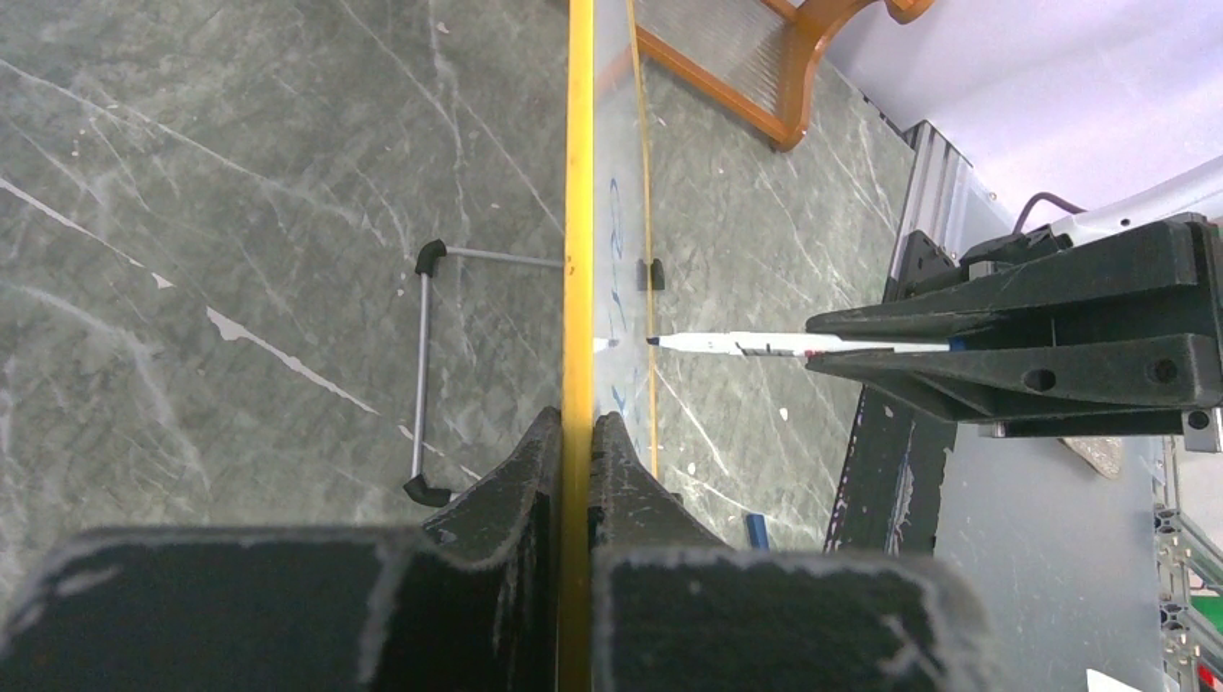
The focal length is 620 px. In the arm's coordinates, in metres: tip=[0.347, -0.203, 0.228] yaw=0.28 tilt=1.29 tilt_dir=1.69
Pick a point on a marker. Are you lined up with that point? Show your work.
Marker: pixel (698, 342)
Spot straight below the gripper: (399, 509)
Gap right in the image ≈ 0.085 m
Gap up in the image ≈ 0.059 m
Image right, in the arm's axes = (cos(yaw), sin(yaw)) = (cos(0.28), sin(0.28)) = (0.961, 0.276)
Image up, in the arm's axes = (-sin(yaw), cos(yaw)) = (-0.276, 0.961)
Move = gap right × image right + gap up × image up = 0.085 × (0.961, 0.276) + 0.059 × (-0.276, 0.961) = (0.065, 0.080) m
New position = tip + move = (0.347, -0.203) + (0.065, 0.080) = (0.412, -0.123) m
Length of the move = √(0.065² + 0.080²) = 0.103 m
Lined up (within 0.02 m)? 0.103 ≥ 0.02, so no
